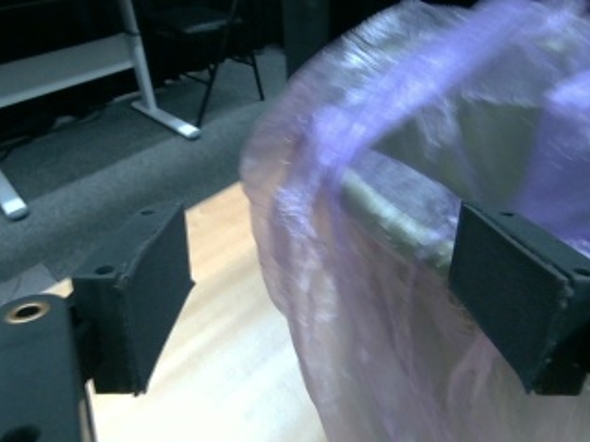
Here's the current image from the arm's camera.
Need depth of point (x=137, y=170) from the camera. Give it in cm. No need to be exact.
164

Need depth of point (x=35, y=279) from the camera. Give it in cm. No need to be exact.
120

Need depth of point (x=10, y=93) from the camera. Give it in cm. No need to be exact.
154

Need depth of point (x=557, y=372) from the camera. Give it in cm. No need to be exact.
7

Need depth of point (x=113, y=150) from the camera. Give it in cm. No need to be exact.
175

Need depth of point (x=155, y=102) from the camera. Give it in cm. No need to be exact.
210

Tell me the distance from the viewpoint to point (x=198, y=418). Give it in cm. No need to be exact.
26

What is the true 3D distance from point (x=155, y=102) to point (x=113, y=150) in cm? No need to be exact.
47

